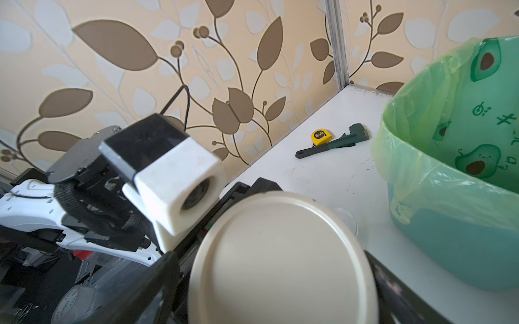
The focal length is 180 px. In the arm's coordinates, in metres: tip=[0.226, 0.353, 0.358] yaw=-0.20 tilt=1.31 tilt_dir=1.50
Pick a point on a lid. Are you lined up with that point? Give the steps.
Lid: pixel (280, 280)
Going straight down, the gripper lands at: (265, 262)
Error right in the picture ≈ 0.009 m
Error up in the picture ≈ -0.009 m
Picture right, in the arm's axes = (cos(yaw), sin(yaw)) = (cos(-0.20), sin(-0.20)) = (0.980, -0.199)
Picture up, in the arm's axes = (-sin(yaw), cos(yaw)) = (0.199, 0.980)
Move = error right × picture right + error up × picture up = 0.009 × (0.980, -0.199) + (-0.009) × (0.199, 0.980) = (0.007, -0.011) m
New position = tip + move = (0.226, 0.353) + (0.007, -0.011) = (0.233, 0.342) m
Length of the move = √(0.007² + (-0.011)²) = 0.013 m
Lined up (within 0.02 m)? 0.013 < 0.02, so yes
